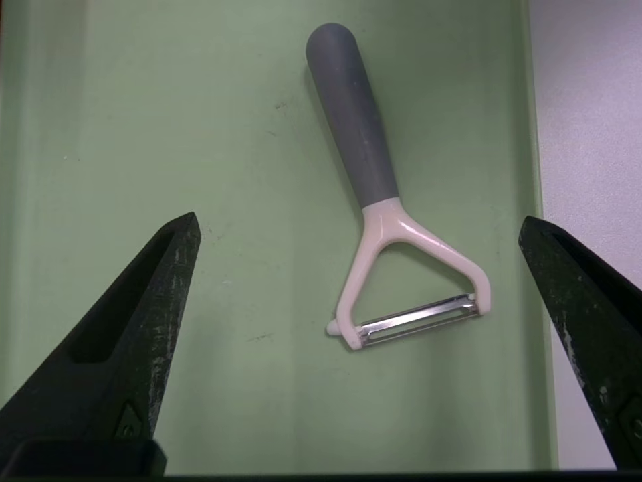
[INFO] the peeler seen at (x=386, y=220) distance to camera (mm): 183
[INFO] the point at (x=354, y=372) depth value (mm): 192
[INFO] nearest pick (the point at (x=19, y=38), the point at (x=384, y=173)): point at (x=384, y=173)
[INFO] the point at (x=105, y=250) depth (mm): 223
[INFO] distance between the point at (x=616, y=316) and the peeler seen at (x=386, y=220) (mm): 108
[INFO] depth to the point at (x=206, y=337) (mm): 207
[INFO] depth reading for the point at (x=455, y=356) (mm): 184
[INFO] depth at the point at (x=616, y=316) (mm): 82
